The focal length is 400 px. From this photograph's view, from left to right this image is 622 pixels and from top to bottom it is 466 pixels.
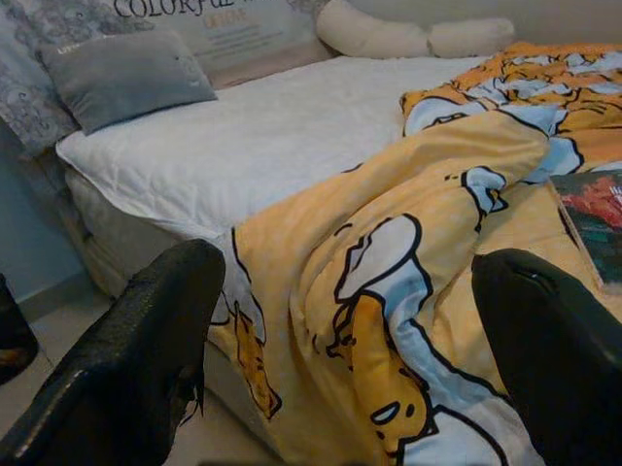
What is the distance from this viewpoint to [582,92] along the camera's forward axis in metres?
0.77

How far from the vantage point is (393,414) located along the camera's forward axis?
0.32 metres

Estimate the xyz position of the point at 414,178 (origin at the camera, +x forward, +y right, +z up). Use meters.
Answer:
(0.471, 0.119, 0.065)

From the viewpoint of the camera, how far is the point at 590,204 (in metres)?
0.41

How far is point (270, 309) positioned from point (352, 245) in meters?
0.12

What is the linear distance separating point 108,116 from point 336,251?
2.860 feet

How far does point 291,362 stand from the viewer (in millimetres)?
461

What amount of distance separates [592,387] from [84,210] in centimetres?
115.8

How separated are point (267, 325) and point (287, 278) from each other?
0.06 meters

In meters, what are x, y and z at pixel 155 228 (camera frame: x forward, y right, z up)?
(0.713, -0.286, 0.008)

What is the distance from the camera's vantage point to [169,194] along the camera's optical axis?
713 mm

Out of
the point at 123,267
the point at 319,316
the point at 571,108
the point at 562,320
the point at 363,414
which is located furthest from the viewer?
the point at 123,267

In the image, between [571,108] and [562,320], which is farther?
[571,108]

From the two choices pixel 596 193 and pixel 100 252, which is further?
pixel 100 252

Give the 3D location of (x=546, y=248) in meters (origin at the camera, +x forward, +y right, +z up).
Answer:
(0.372, 0.219, -0.014)

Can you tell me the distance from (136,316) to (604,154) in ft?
2.06

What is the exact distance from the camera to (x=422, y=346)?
0.33m

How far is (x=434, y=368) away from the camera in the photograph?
319mm

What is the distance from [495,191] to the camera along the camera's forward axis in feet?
1.34

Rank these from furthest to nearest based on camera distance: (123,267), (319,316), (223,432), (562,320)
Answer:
(123,267) > (223,432) > (319,316) > (562,320)

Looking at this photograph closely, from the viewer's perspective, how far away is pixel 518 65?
1.01 m

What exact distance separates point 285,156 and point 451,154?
31.9 cm

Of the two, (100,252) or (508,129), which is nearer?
(508,129)
